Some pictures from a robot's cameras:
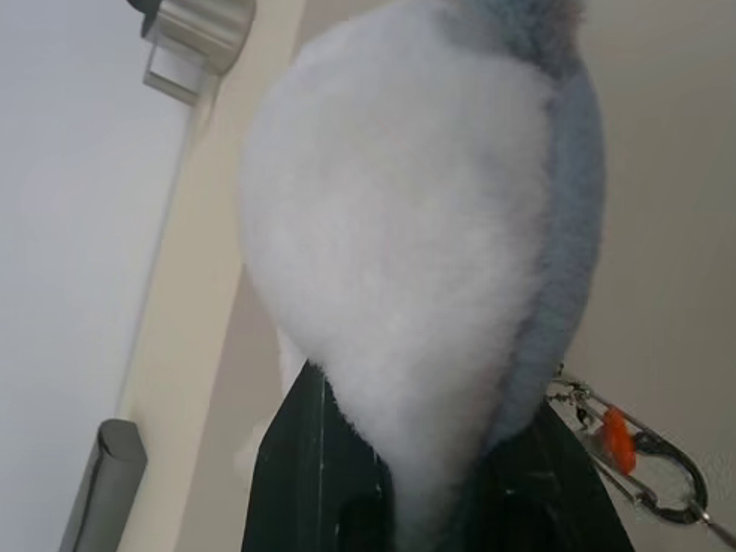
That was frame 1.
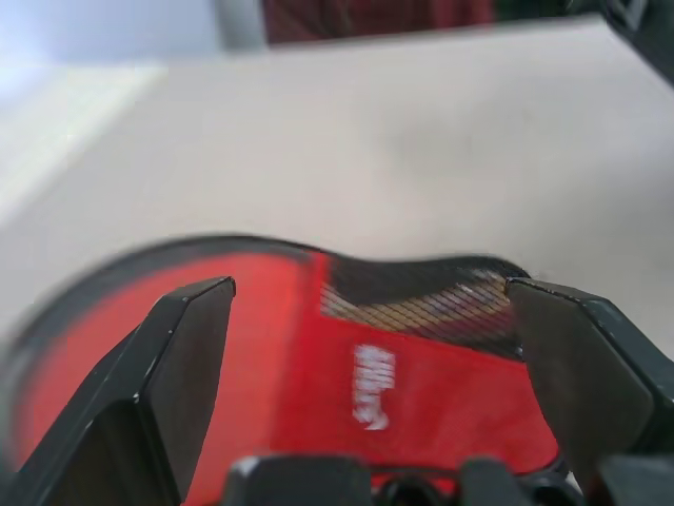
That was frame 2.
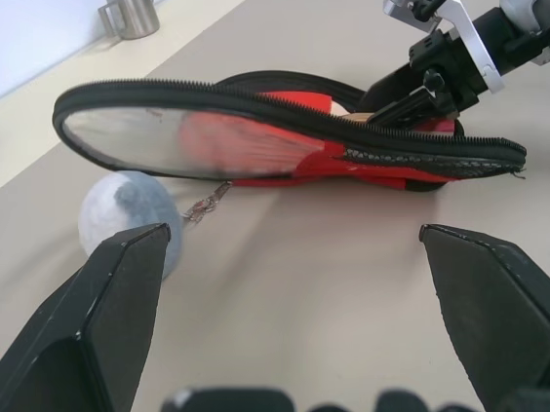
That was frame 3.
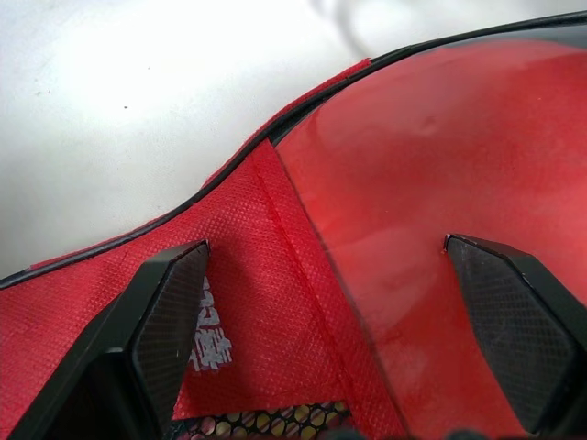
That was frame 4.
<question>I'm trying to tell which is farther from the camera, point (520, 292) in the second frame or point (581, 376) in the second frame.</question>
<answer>point (520, 292) in the second frame</answer>
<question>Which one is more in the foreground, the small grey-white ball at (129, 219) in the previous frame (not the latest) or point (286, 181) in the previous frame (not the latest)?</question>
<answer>small grey-white ball at (129, 219) in the previous frame (not the latest)</answer>
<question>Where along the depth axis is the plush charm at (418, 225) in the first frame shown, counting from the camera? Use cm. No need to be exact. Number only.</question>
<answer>6</answer>
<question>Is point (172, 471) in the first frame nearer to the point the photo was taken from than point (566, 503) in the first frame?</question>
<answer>no</answer>
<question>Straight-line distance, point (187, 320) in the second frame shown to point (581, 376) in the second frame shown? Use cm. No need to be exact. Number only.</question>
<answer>7</answer>
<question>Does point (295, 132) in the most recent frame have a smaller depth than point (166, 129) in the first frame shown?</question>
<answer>yes</answer>
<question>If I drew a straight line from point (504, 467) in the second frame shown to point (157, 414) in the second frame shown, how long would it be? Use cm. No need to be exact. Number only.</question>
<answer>5</answer>
